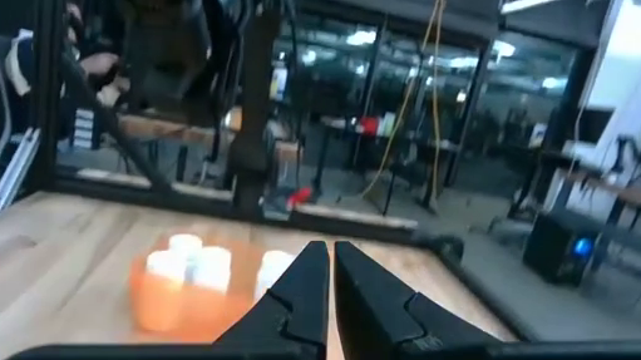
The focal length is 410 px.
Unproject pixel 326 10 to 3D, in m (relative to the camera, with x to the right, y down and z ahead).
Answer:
(0.065, -1.921, 4.701)

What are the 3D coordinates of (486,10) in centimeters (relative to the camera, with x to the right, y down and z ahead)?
(183.7, -188.2, 468.5)

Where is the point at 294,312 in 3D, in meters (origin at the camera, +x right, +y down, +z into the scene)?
(-0.004, 0.022, 0.066)

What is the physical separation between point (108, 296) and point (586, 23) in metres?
5.581

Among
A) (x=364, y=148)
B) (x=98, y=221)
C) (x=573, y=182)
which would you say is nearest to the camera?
(x=98, y=221)

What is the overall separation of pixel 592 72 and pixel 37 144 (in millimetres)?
5341

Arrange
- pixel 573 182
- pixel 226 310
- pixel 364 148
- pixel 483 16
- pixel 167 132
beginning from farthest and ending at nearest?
1. pixel 483 16
2. pixel 364 148
3. pixel 573 182
4. pixel 167 132
5. pixel 226 310

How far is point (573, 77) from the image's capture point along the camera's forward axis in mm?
4720

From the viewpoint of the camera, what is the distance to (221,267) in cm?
41.1

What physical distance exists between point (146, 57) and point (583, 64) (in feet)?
17.905

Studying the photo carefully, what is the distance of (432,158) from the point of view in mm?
4666

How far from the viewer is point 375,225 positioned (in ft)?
2.731

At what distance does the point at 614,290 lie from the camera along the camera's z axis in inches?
127.86

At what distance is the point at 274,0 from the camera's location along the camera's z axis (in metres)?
0.543

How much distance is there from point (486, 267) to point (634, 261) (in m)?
1.176

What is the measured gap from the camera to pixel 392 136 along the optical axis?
4.217 metres

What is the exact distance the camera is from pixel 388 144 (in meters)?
4.238

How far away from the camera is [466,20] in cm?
469.5

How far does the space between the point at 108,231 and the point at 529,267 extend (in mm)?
3464

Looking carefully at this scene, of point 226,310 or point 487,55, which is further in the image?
point 487,55

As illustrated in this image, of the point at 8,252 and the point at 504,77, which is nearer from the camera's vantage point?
the point at 8,252

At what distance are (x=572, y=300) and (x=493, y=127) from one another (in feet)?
7.778

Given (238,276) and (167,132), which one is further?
(167,132)
